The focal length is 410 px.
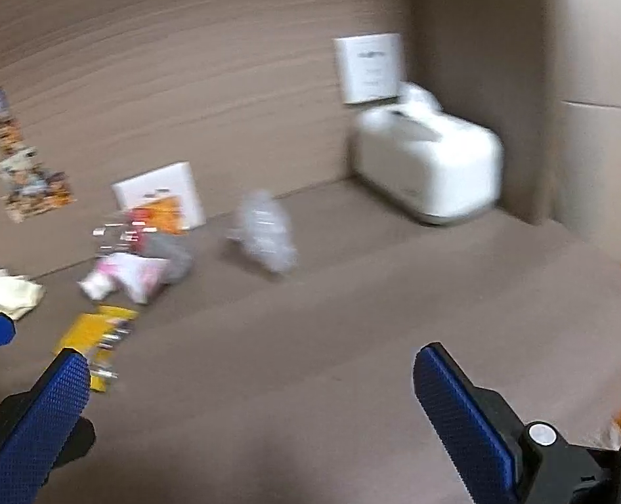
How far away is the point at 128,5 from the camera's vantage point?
13.13 inches

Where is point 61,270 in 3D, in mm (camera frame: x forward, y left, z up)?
(446, 316, -26)

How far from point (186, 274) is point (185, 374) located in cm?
13.7

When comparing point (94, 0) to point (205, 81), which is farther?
point (205, 81)

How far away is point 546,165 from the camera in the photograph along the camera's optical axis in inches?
14.33

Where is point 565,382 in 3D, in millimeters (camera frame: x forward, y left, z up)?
(247, -194, -96)

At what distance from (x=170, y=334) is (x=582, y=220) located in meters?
0.618

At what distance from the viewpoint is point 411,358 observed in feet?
0.962

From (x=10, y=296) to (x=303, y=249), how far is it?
0.337 m

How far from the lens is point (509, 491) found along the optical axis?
6.2cm

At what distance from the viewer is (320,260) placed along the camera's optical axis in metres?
0.406

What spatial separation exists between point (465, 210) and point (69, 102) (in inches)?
17.60

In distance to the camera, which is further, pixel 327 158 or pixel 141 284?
pixel 327 158

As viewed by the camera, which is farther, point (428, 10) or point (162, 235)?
point (428, 10)

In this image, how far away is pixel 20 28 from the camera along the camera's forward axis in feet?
0.957

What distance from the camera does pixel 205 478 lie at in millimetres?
225

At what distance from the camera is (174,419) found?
26.4cm
